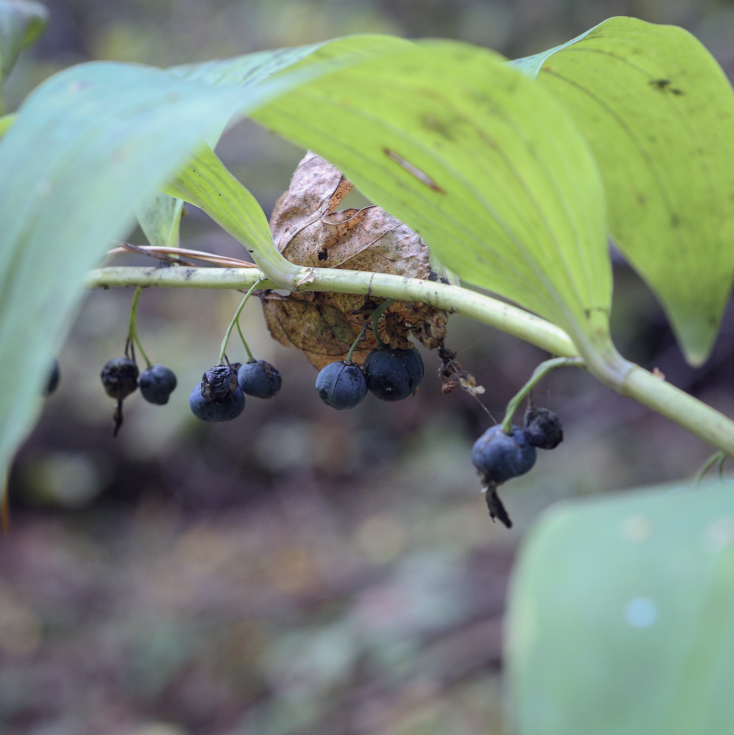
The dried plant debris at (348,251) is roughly 3 cm across.
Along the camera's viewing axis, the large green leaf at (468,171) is 14 cm out.
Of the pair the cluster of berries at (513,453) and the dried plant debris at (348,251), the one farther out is the dried plant debris.
